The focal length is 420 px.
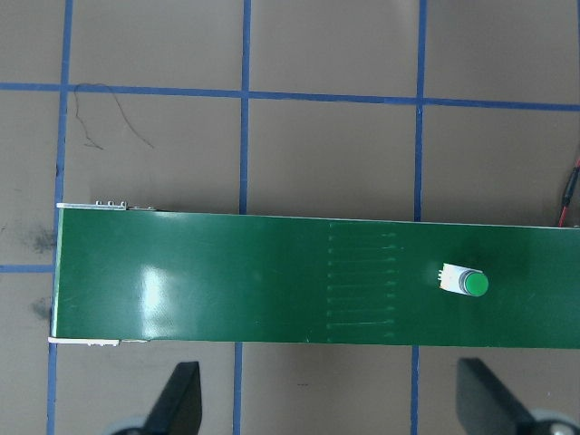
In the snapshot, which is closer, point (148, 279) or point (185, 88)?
point (148, 279)

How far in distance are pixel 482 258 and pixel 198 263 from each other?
339 mm

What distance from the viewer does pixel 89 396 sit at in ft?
1.793

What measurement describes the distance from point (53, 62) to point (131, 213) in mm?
254

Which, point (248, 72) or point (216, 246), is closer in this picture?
point (216, 246)

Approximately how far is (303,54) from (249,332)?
1.236 ft

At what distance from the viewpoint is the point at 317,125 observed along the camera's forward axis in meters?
0.579

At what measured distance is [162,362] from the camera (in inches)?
21.82

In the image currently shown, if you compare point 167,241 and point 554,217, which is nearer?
point 167,241

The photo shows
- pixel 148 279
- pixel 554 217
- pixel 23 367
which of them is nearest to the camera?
pixel 148 279

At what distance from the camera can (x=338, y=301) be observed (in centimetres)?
49.8

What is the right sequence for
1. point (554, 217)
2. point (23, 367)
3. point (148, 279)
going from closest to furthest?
point (148, 279), point (23, 367), point (554, 217)

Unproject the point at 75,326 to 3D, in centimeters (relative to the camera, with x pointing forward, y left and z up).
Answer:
(48.0, 25.2, -12.8)

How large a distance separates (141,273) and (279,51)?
1.137 feet

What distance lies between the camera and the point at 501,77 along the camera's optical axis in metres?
0.597

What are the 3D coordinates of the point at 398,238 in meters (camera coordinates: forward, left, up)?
(0.504, -0.124, -0.029)

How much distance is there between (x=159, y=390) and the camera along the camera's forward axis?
0.552 metres

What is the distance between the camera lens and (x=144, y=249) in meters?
0.490

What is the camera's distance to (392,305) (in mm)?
499

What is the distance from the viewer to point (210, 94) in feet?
1.878

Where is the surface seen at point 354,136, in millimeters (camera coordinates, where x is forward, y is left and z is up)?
(582, -83, 109)

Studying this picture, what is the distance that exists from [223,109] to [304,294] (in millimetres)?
274

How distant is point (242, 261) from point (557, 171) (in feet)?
1.522
